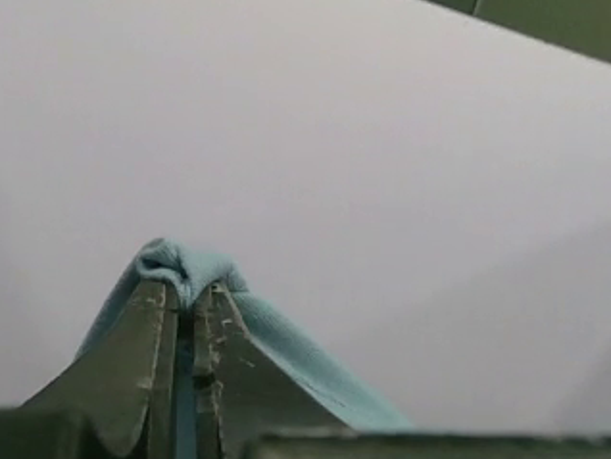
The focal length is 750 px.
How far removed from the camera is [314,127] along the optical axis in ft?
2.842

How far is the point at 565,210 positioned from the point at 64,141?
0.616m

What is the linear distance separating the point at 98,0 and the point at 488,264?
1.843 feet

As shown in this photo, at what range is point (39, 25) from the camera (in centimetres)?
75.6

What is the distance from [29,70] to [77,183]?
0.133m

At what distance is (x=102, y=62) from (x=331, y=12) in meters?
0.262

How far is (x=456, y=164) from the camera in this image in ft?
3.037

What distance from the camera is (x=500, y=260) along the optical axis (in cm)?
96.8

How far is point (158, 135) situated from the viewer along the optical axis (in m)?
0.815

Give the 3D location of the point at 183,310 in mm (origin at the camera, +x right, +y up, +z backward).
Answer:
(-20, -13, -124)

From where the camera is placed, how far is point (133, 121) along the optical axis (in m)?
0.805

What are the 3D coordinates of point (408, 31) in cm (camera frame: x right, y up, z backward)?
(11.6, 22.8, -87.6)

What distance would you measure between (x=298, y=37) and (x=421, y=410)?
0.487 meters

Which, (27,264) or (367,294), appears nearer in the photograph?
(27,264)

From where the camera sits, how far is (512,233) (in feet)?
3.168

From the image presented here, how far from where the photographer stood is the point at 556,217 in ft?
3.210

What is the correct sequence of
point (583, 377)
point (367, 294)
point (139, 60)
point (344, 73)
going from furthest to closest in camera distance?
point (583, 377), point (367, 294), point (344, 73), point (139, 60)

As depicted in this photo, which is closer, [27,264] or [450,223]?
[27,264]

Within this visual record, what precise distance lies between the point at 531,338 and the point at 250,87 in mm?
485

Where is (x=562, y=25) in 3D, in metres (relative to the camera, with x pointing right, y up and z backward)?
(0.646, 0.521, -1.989)

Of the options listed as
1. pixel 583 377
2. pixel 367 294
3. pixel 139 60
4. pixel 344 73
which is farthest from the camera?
pixel 583 377

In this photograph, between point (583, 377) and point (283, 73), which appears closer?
point (283, 73)

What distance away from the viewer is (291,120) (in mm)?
857
